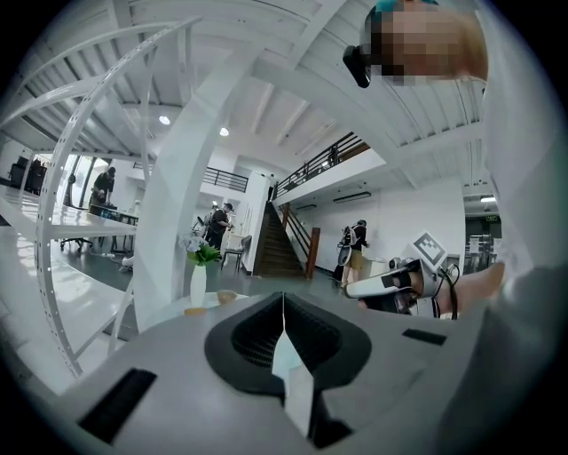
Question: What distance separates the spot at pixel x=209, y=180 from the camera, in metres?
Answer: approx. 5.11 m

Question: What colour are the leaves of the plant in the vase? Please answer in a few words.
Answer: The leaves are green.

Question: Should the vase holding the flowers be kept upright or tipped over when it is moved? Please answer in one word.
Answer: Upright

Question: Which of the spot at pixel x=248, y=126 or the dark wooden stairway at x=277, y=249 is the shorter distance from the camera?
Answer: the dark wooden stairway at x=277, y=249

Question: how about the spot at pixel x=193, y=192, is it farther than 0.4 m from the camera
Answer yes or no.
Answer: yes

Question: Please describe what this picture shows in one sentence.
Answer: The picture shows a fisheye view of a bright, white-walled interior with a staircase, several people in the background, white shelving on the left, and a dark gripper in the foreground.

